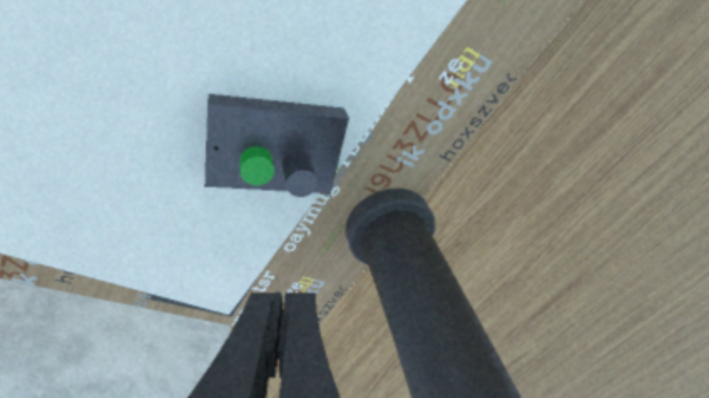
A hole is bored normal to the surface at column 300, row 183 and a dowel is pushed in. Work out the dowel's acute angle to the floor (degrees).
89
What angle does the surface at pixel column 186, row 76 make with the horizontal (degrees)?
0
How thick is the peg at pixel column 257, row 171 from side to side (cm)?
2.7
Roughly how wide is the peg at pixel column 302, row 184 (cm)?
2.5
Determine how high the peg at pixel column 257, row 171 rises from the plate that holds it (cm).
1.6
